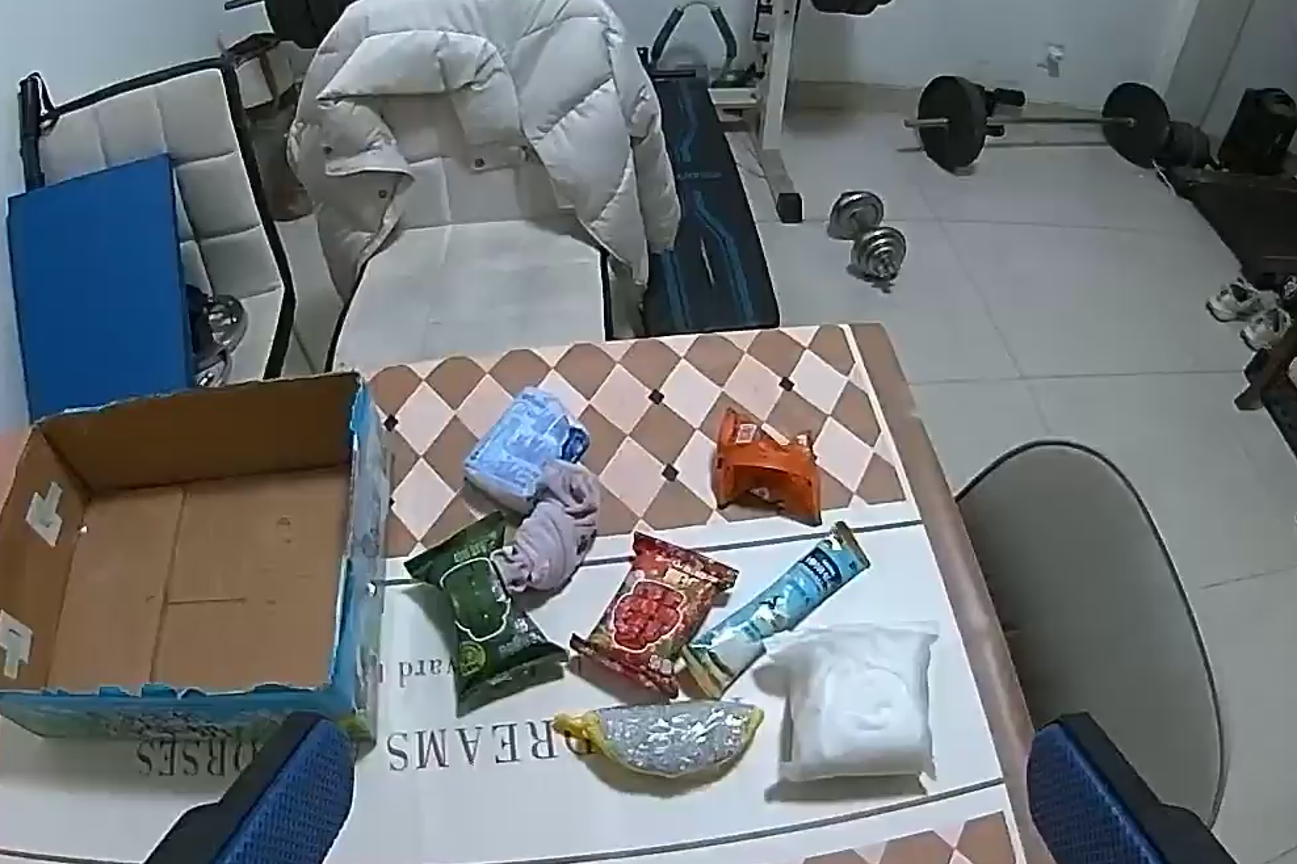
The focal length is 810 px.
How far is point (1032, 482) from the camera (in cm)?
61.6
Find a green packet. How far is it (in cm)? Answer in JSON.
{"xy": [487, 620], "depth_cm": 55.0}
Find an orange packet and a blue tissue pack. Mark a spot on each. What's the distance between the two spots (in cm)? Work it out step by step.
Orange packet: pixel (763, 462), depth ≈ 64.3 cm
Blue tissue pack: pixel (520, 443), depth ≈ 64.5 cm
Offset across the image ≈ 19.6 cm
Depth offset = 64.5 − 64.3 = 0.2 cm
Distance = √(offset across the image² + depth offset²) = √(19.6² + 0.2²) = 19.6 cm
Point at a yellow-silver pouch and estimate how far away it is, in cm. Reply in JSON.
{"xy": [664, 738], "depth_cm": 51.7}
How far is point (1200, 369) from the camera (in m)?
1.85
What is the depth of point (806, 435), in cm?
70.8
